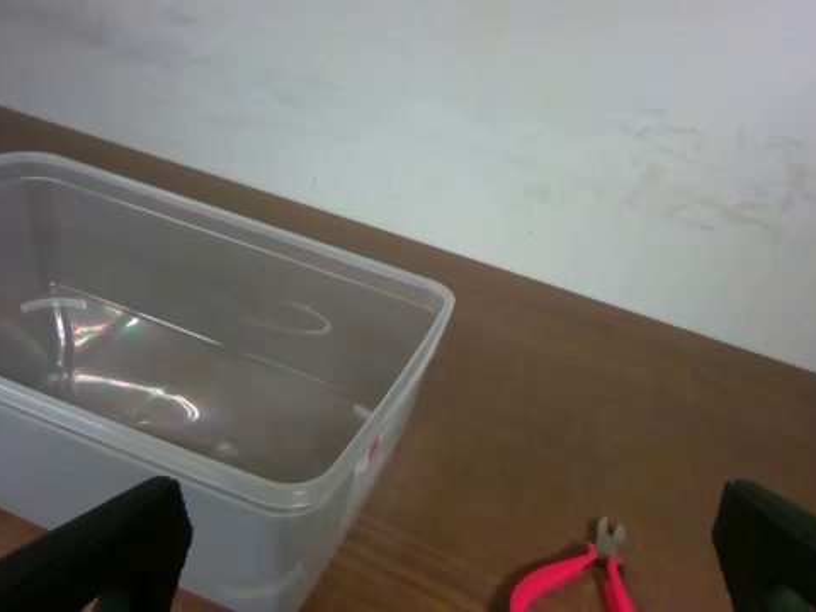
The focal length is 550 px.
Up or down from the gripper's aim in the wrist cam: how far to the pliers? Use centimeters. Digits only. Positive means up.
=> -17.5
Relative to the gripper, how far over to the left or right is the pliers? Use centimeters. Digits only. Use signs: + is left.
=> -5.3
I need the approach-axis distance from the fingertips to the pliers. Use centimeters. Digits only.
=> 12.9
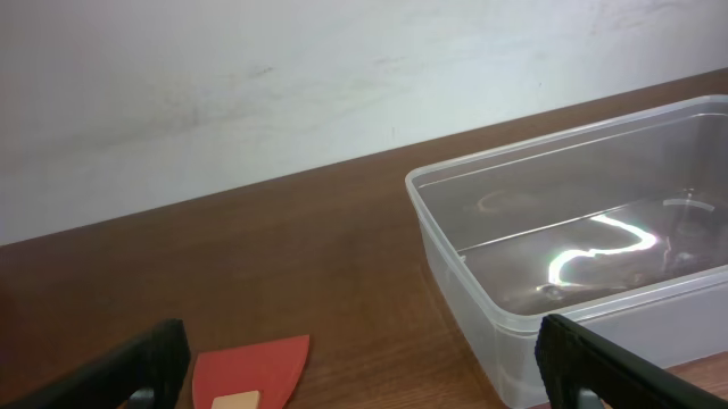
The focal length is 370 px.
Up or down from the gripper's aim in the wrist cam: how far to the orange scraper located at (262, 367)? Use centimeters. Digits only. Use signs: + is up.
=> -17.1
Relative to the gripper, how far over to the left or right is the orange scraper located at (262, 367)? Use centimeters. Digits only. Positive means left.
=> 8.1
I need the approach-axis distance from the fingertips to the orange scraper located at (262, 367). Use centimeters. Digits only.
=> 13.4
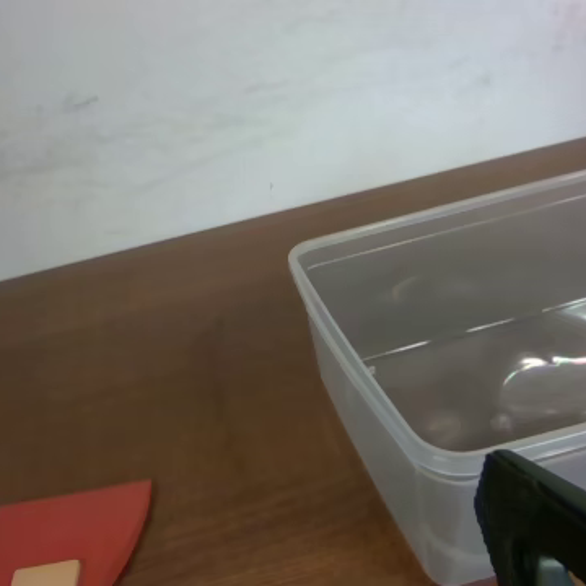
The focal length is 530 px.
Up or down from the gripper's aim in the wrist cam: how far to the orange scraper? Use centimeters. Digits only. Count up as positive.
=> -17.2
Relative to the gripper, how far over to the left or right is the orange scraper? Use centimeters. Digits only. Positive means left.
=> 9.2
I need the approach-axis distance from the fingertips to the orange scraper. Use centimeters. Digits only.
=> 12.6
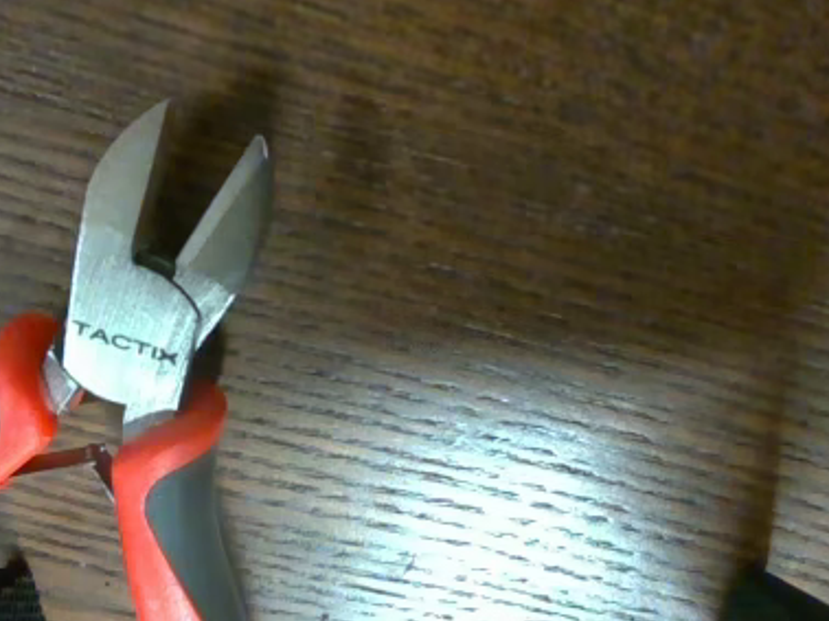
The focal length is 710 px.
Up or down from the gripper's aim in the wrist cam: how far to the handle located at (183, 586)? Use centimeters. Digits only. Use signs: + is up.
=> 1.3
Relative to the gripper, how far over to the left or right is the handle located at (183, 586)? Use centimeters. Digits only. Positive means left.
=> 2.2
